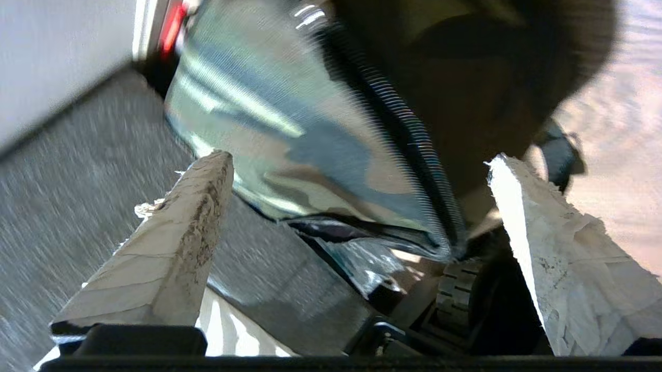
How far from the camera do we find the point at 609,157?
28.8 centimetres

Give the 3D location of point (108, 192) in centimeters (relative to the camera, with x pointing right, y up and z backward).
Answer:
(-40.1, -1.2, -61.1)

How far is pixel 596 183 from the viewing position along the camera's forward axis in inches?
12.35

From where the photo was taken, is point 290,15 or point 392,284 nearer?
point 290,15

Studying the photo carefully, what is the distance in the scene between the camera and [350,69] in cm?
14.3

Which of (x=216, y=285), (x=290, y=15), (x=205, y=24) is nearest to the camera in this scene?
(x=290, y=15)

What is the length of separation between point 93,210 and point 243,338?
40.1cm

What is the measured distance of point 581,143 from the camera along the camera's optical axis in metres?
0.293

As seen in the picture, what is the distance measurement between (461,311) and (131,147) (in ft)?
2.037

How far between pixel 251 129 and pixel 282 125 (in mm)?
37

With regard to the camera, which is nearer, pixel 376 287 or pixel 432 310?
pixel 432 310

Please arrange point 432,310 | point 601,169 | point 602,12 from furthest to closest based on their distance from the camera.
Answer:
point 432,310 > point 601,169 > point 602,12

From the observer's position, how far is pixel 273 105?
0.190 m

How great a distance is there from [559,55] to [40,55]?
511 mm

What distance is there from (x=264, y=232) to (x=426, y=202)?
63.7cm

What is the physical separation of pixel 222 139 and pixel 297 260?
60.0 cm

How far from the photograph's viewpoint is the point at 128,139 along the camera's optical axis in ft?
2.046

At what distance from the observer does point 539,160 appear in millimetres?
331

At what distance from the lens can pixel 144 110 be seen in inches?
24.93

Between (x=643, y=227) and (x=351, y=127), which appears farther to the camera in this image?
(x=643, y=227)

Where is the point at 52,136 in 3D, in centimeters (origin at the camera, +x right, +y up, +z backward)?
(-47.1, 8.3, -57.2)

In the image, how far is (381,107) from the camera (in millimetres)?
151

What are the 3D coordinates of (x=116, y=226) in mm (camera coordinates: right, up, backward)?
(-391, -74, -617)
